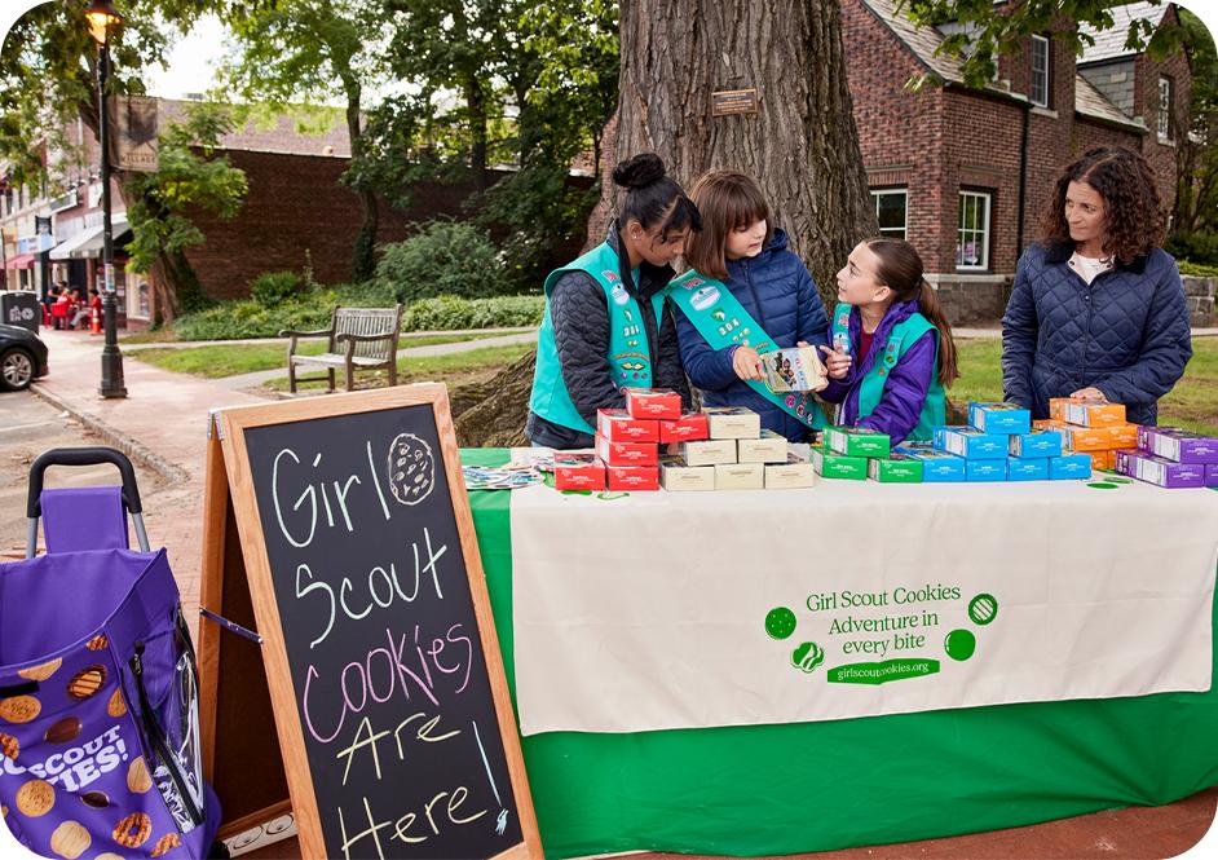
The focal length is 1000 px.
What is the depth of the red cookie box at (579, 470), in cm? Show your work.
Endpoints: (552, 472), (606, 472)
Real span ≈ 15.7 cm
Span in the image = 606 - 552 = 54 px
Depth = focal length × real span / span in the image = 1000 × 15.7 / 54 = 290.7 cm
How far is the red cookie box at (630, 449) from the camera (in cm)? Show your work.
Endpoints: (595, 449), (658, 457)
Real span ≈ 18.8 cm
Span in the image = √((658 - 595)² + (457 - 449)²) = 64 px
Depth = focal length × real span / span in the image = 1000 × 18.8 / 64 = 293.8 cm
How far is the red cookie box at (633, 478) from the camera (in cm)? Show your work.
Endpoints: (607, 479), (659, 478)
Real span ≈ 15.4 cm
Span in the image = √((659 - 607)² + (479 - 478)²) = 52 px
Depth = focal length × real span / span in the image = 1000 × 15.4 / 52 = 296.2 cm
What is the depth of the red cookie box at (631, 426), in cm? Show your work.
Endpoints: (596, 424), (660, 429)
Real span ≈ 18.6 cm
Span in the image = √((660 - 596)² + (429 - 424)²) = 64 px
Depth = focal length × real span / span in the image = 1000 × 18.6 / 64 = 290.6 cm
